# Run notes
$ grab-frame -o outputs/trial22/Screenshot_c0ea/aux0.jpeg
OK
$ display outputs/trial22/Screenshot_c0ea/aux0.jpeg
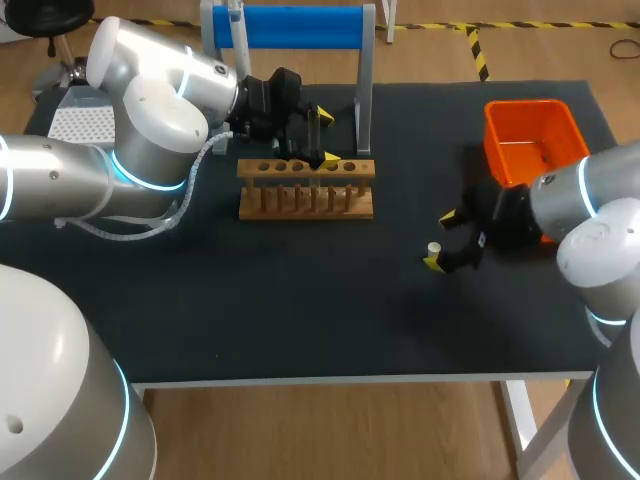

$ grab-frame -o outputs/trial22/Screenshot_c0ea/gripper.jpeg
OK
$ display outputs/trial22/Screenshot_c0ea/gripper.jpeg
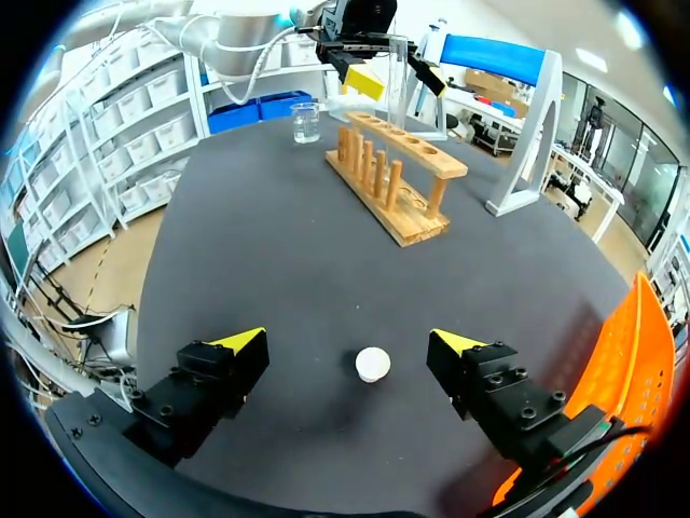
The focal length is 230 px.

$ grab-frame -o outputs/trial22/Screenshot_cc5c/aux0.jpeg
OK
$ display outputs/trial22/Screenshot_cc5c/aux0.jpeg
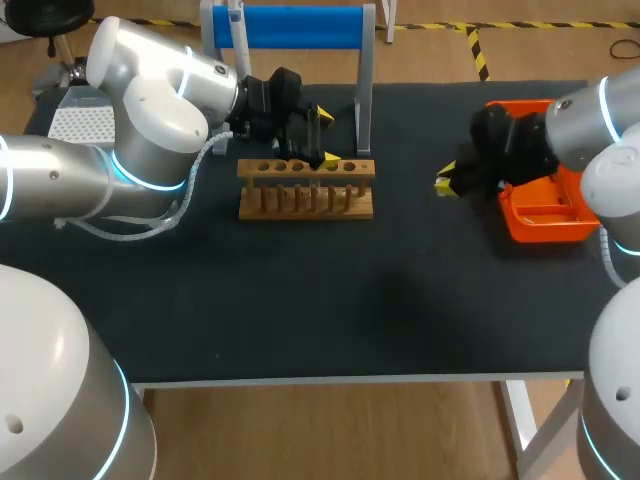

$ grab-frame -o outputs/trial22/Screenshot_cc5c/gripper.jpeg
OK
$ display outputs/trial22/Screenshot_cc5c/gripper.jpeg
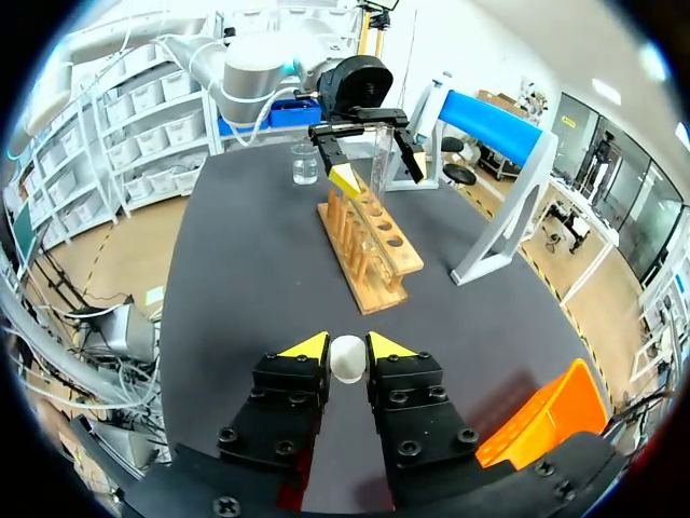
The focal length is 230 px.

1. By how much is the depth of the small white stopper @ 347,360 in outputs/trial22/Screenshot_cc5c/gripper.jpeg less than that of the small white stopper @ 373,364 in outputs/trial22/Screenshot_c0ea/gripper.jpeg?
28 mm
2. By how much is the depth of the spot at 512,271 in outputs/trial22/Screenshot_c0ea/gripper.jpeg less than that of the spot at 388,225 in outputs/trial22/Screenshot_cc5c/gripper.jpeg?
96 mm
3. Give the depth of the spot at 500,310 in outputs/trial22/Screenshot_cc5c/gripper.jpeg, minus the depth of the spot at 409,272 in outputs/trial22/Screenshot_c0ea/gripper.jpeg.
99 mm
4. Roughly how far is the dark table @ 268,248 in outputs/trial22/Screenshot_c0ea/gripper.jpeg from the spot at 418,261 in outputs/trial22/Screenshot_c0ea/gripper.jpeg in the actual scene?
156 mm
